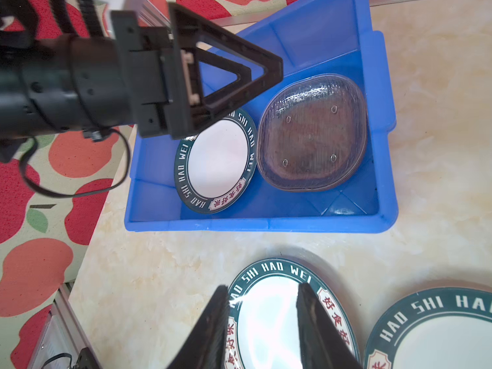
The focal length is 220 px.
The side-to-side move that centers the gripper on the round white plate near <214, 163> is 8.0 centimeters to the left.
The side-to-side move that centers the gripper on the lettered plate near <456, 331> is 17.5 centimeters to the right.
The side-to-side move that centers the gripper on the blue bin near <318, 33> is 7.7 centimeters to the right.
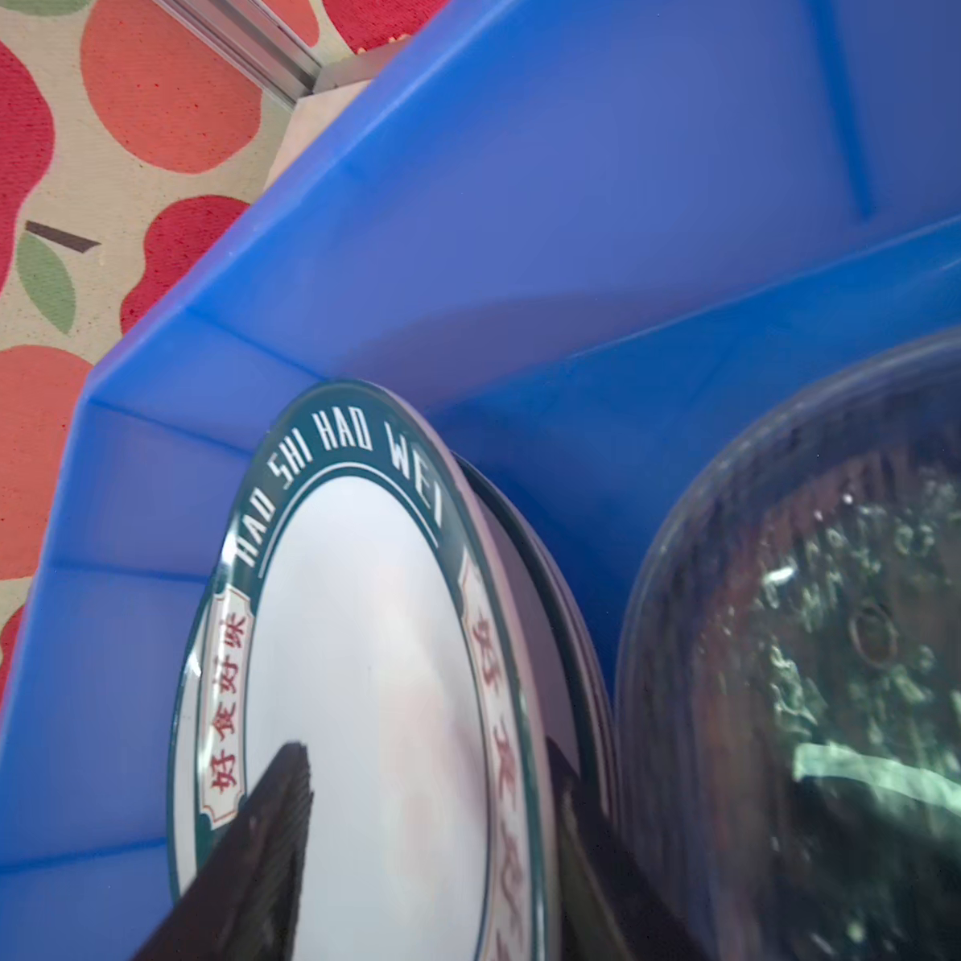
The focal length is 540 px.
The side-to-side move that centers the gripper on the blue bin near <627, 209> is 4.7 centimeters to the right.
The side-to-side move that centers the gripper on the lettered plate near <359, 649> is 1.3 centimeters to the left.
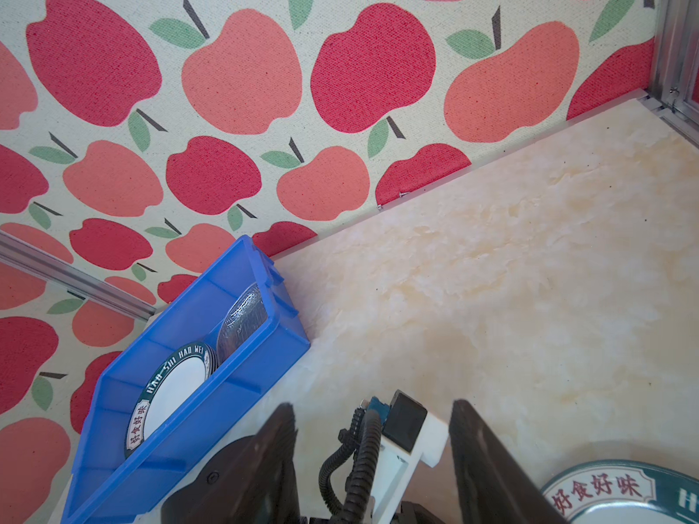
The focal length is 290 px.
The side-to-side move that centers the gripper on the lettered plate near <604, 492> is 17.4 centimeters to the right.
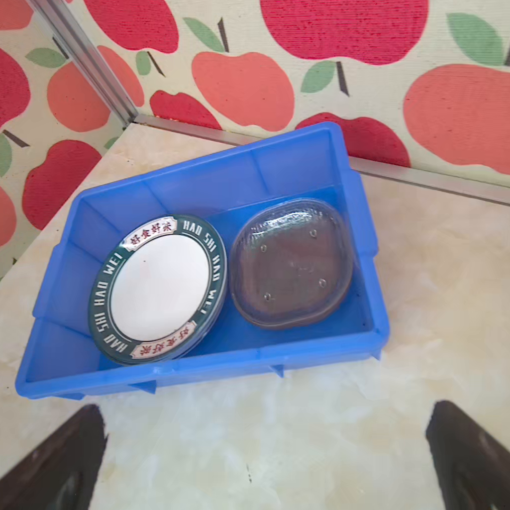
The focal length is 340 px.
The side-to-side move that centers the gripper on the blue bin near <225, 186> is 4.9 centimeters to the left.
